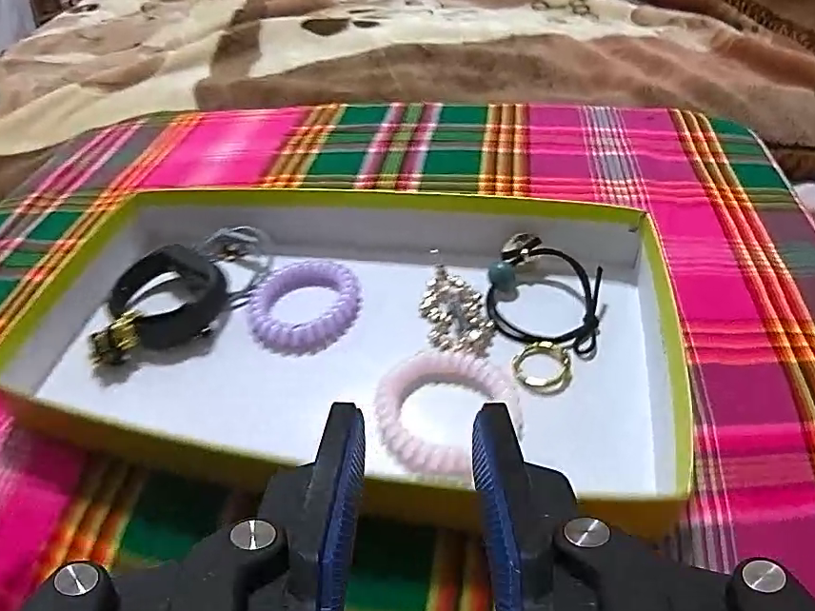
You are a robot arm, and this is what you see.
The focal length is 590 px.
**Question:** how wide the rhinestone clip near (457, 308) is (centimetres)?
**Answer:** 3.5 cm

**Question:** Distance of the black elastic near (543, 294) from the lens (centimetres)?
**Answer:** 26.3 cm

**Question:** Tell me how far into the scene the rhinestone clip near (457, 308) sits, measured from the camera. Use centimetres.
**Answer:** 25.4 cm

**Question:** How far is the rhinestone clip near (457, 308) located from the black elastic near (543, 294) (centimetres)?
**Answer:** 4.1 cm

